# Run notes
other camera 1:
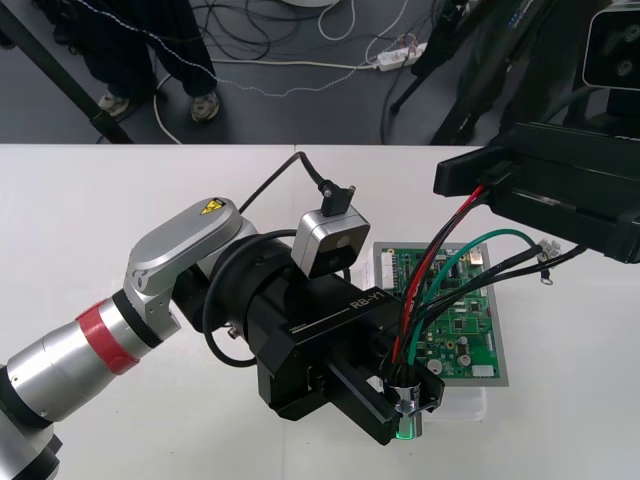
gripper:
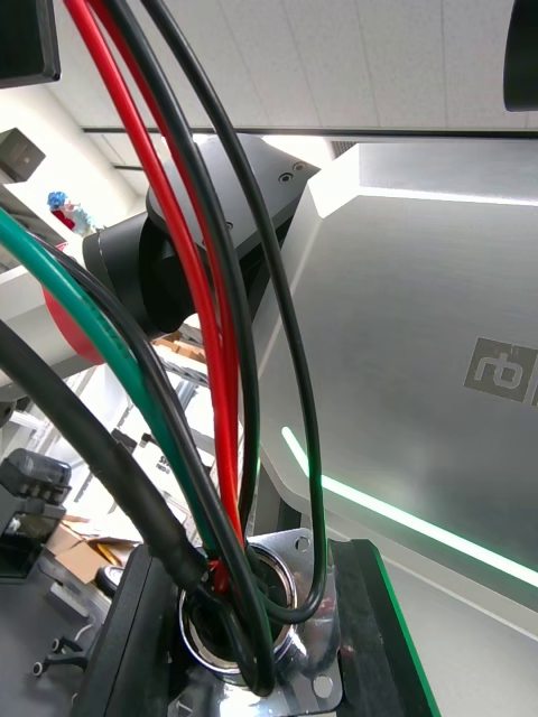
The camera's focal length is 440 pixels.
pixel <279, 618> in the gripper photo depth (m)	0.083
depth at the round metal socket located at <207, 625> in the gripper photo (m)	0.082
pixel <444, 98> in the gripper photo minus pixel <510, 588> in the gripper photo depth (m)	1.883
